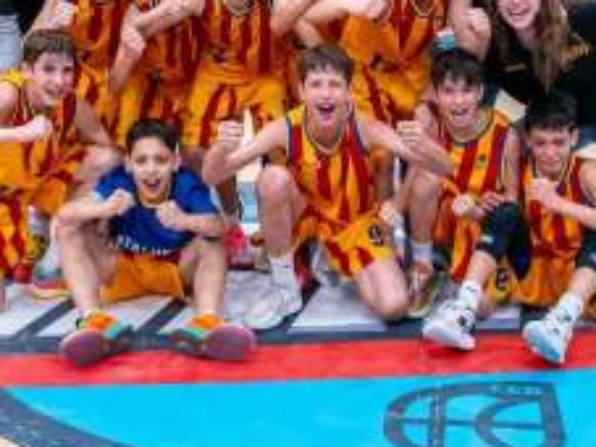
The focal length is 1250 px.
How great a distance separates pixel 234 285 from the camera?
4961 mm

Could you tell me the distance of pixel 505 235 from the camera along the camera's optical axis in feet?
14.3

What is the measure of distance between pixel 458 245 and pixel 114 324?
1.33 meters

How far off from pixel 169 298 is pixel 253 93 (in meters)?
0.88

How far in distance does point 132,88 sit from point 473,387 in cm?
203

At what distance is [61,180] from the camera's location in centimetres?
500

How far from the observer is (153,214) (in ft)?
15.1

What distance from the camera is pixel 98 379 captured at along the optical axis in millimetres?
3954

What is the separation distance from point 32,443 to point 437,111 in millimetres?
2011

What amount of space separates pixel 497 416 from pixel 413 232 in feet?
4.58

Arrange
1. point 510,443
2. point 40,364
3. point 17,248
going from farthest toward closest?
point 17,248
point 40,364
point 510,443

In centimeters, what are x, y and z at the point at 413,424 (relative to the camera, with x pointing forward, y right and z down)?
(349, 32, 55)

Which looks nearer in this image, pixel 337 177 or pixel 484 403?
pixel 484 403

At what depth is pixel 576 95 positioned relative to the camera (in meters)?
4.45

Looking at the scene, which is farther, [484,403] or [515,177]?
[515,177]

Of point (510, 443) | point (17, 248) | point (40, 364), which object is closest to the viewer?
point (510, 443)

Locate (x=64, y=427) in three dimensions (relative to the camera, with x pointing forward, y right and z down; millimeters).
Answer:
(3552, -652, 565)

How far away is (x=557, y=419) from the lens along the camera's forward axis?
3.51 meters

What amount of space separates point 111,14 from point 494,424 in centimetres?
238

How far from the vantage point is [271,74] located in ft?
16.6

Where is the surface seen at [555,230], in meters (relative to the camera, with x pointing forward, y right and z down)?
(4.44, 0.91, 0.02)

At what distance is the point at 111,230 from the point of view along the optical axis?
467 cm

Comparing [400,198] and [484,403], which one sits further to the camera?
[400,198]
